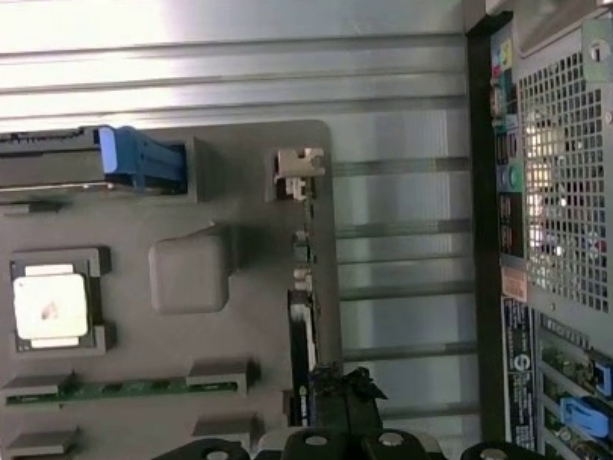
- Less than 0.5 m from the camera: is that where the gpu at [303, 332] is? Return JSON.
- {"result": true}
- Where along the depth axis is pixel [149, 427], counting from the camera (metres)? Return JSON.
- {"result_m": 0.375}
- Tell me how far into the scene pixel [64, 149] sits, measured from the camera. In metres, please. Return JSON.
- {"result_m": 0.221}
- I want to know how far pixel [436, 170] is from the camera. In metres, please. Return JSON.
- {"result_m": 0.379}
- What distance is pixel [453, 186] from the camera at (metres)? Return JSON.
- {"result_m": 0.379}
